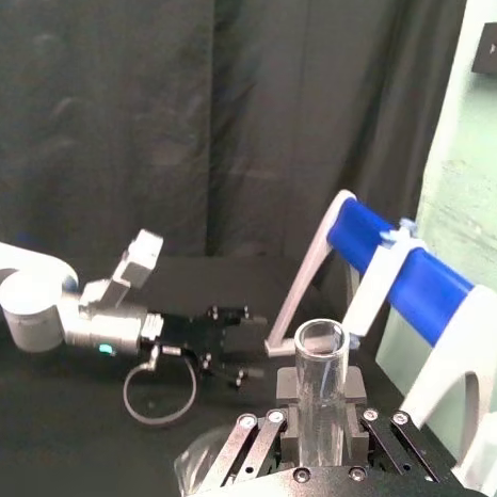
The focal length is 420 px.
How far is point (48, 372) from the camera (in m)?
0.561
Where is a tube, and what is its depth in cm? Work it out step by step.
Location: (322, 341)
Endpoints: (298, 392), (343, 392)
Apparent size = 343 − 298 = 45 px
True size ≈ 1.8 cm
Distance from the camera = focal length × true size ÷ apparent size = 420 × 1.8 ÷ 45 = 16.8 cm
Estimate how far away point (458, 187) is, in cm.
89.6
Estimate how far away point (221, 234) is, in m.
0.962
